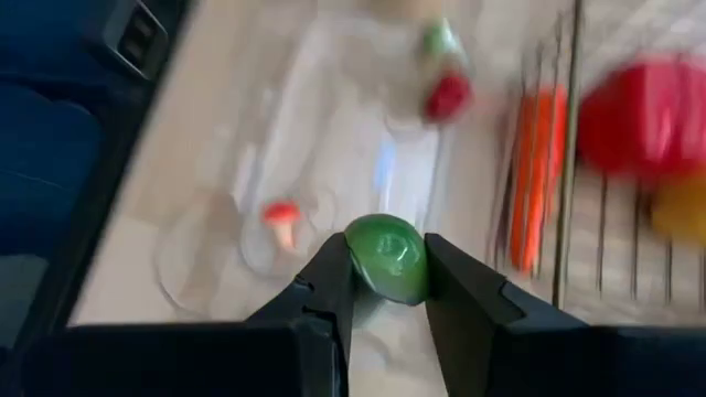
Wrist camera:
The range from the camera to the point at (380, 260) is 8.7 cm.
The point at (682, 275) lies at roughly 28.7 cm from the camera.
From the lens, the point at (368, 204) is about 28.1 cm away.
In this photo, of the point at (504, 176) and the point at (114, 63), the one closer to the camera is the point at (114, 63).
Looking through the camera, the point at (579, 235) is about 28.6 cm away.
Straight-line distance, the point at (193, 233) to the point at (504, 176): 24.9 cm.
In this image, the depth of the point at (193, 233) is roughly 26.8 cm.
